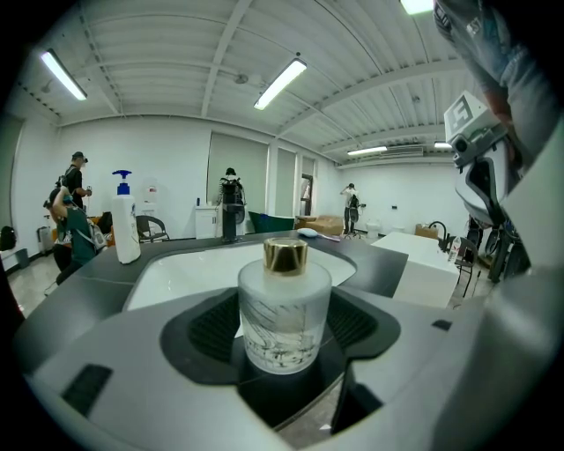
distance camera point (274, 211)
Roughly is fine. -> approximately 356 cm
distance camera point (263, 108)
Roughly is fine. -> approximately 179 cm
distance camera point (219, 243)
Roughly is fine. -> approximately 38 cm
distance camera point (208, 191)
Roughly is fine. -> approximately 260 cm
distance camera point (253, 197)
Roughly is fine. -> approximately 324 cm
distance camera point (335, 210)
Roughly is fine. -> approximately 502 cm
